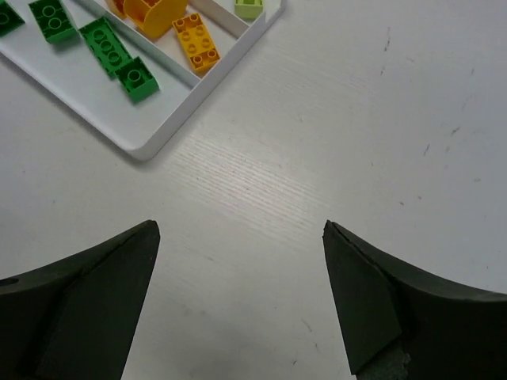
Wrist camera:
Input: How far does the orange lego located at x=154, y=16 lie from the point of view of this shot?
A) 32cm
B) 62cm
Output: A
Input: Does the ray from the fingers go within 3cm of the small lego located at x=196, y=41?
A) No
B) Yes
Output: A
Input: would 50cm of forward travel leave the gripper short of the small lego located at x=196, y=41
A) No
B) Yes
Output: A
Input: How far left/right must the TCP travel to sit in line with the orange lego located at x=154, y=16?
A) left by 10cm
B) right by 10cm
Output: A
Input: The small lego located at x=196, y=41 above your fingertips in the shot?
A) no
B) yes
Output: B
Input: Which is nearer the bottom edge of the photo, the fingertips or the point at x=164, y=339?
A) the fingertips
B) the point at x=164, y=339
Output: B
